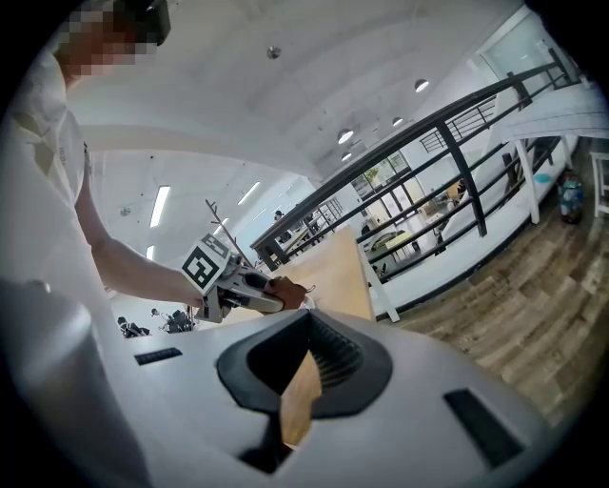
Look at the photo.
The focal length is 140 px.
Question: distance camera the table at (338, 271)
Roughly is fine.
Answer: 37 centimeters

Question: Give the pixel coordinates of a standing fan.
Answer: No standing fan in view

